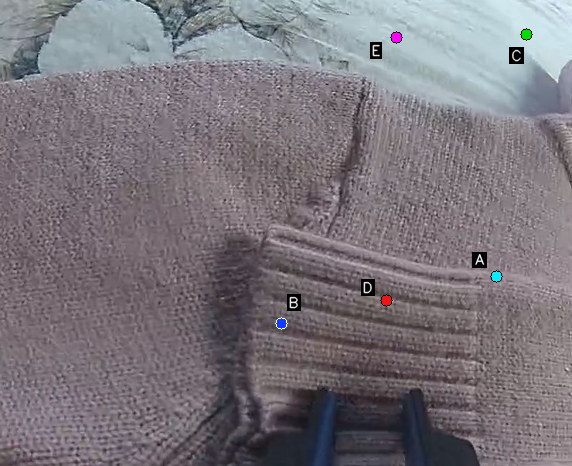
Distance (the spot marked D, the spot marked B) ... 3.1 cm.
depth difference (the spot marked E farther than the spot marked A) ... 7.8 cm.
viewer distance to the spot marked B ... 11.6 cm.
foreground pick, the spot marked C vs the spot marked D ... The spot marked D.
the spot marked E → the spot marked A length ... 14.5 cm.
